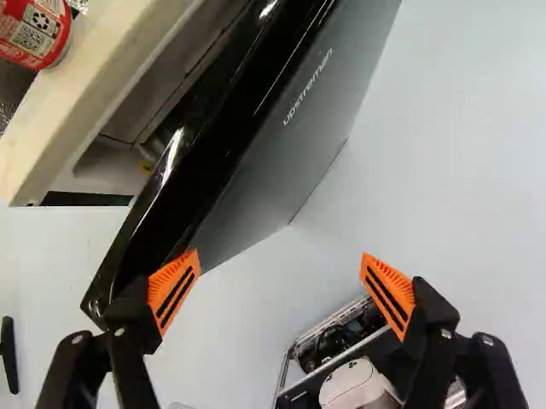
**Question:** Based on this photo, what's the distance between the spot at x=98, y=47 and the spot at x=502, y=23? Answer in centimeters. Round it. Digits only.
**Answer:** 132

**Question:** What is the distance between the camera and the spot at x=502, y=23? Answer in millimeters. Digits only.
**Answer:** 734

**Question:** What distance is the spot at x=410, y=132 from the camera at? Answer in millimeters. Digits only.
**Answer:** 814

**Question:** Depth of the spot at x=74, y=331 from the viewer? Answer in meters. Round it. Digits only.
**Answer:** 1.15

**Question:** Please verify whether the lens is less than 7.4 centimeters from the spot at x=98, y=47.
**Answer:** No

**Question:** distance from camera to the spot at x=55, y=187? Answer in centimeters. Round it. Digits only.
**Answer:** 19

